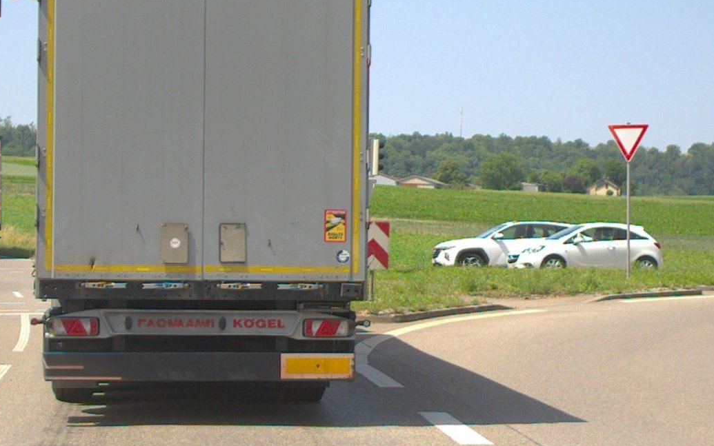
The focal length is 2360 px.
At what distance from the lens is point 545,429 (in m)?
18.6

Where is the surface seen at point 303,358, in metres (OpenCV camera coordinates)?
(-0.40, 1.02, 17.76)

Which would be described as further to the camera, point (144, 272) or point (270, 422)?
point (270, 422)

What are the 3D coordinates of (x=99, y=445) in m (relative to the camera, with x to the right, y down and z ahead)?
(-1.83, 1.57, 16.74)

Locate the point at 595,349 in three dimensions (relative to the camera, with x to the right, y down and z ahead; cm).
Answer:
(309, 164, 3078)

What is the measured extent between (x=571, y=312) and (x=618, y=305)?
2459 millimetres

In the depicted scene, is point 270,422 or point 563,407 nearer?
point 270,422

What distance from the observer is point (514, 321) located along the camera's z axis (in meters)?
36.1

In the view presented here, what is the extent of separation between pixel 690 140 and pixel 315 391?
27.5 m

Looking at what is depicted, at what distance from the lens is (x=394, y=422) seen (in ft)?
61.9

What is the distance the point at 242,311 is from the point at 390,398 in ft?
5.09

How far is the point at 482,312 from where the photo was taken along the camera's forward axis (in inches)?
1476

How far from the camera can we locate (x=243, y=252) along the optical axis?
17.6 meters

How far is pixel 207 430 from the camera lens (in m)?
18.0

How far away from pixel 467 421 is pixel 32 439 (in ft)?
13.1

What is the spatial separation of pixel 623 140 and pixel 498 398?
26.3 m

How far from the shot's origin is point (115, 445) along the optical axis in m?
16.7

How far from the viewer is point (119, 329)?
57.9 ft

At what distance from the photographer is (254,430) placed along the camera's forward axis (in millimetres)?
17970

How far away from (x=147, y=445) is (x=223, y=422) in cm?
179

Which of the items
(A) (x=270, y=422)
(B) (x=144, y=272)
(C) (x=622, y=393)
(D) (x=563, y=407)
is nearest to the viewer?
(B) (x=144, y=272)

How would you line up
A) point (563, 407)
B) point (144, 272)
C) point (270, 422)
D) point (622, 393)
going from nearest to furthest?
1. point (144, 272)
2. point (270, 422)
3. point (563, 407)
4. point (622, 393)
